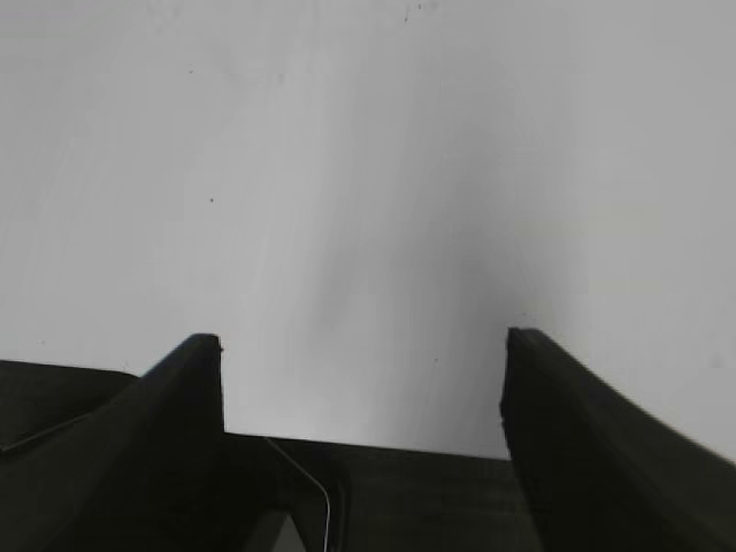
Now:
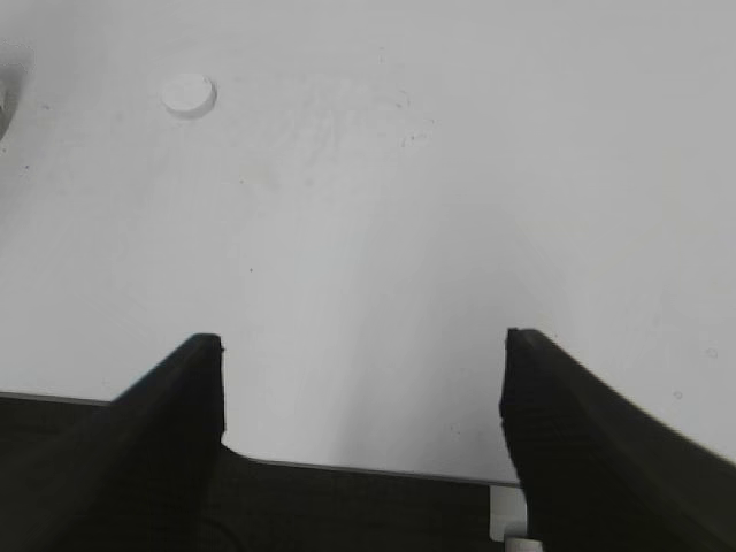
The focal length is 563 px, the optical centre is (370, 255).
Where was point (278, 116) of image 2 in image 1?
out of view
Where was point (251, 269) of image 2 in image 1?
[213, 202]
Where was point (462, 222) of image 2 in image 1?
[478, 141]
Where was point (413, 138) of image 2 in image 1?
[420, 16]
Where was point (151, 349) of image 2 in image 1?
[98, 303]
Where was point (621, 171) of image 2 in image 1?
[686, 72]
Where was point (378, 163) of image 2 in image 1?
[373, 54]
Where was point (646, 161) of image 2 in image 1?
[720, 58]
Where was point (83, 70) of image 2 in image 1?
out of view
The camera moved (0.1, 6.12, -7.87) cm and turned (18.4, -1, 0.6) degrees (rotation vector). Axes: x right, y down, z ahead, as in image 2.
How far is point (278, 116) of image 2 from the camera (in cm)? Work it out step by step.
Same point in image 1: out of view, so can't triangulate
Depth by eye: about 44.0 cm
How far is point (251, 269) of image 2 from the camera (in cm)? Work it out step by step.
Same point in image 1: (213, 202)
Lens distortion: small
Without the rotation = (213, 202) rotated by (-18.4, 1, -0.6) degrees = (221, 387)
Disparity in y = 387 - 269 = 118 px
Pixels from centre = 387 - 255 = 132 px
Depth = (focal length * move down - pixels from centre * move ahead) / disparity = (563 * 6.12 - 132 * (-7.87)) / 118 = (3445.56 - (-1038.84)) / 118 = 4484.4 / 118 = 38.0 cm
